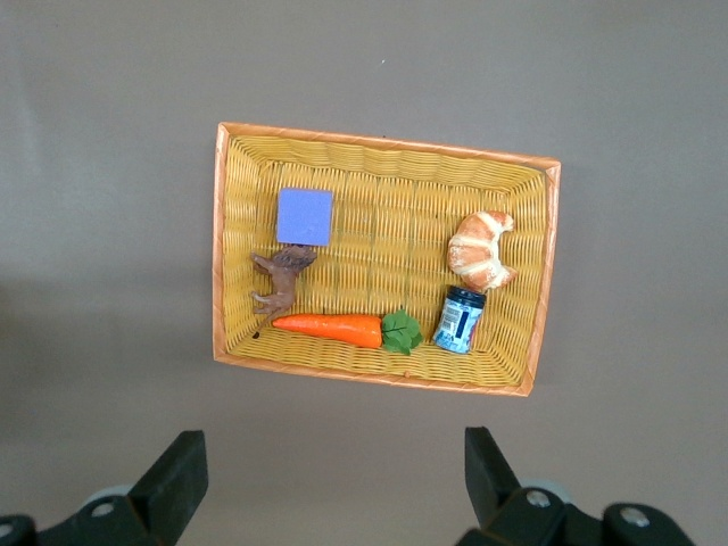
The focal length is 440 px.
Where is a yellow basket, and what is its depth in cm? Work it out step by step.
Position in the image: (228, 251)
Endpoints: (214, 242), (551, 279)
Size in the image = sqrt((551 - 214)^2 + (279 - 242)^2) = 339 px
True size: about 39.0 cm
Distance = focal length * true size / size in the image = 440 * 39.0 / 339 = 50.6 cm
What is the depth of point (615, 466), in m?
0.60
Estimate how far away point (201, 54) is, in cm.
53.9
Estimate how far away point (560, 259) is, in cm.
56.8
